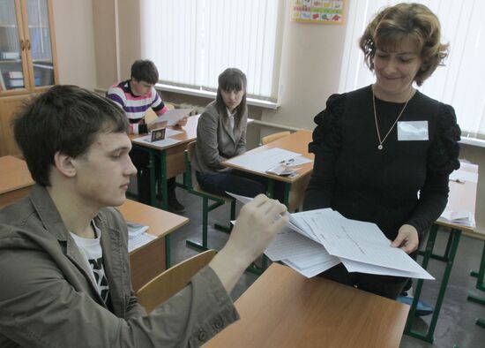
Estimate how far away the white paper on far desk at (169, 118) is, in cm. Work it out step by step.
Edge pixels: (151, 121), (190, 113)
Physical size ≈ 34.2 cm
Apparent size = √((190 − 151)² + (121 − 113)²) = 40 px
Focal length ≈ 390 px
Depth = focal length × physical size ÷ apparent size = 390 × 34.2 ÷ 40 = 333.5 cm
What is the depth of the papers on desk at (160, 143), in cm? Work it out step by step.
Edge pixels: (133, 139), (179, 142)
Physical size ≈ 37.0 cm
Apparent size = √((179 − 133)² + (142 − 139)²) = 46 px
Depth = focal length × physical size ÷ apparent size = 390 × 37.0 ÷ 46 = 313.7 cm
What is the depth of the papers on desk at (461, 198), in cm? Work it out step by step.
Edge pixels: (471, 163), (457, 224)
Physical size ≈ 37.9 cm
Apparent size = √((471 − 457)² + (224 − 163)²) = 63 px
Depth = focal length × physical size ÷ apparent size = 390 × 37.9 ÷ 63 = 234.6 cm
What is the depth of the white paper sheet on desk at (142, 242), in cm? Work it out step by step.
Edge pixels: (128, 250), (157, 237)
Physical size ≈ 13.3 cm
Apparent size = √((157 − 128)² + (250 − 237)²) = 32 px
Depth = focal length × physical size ÷ apparent size = 390 × 13.3 ÷ 32 = 162.1 cm
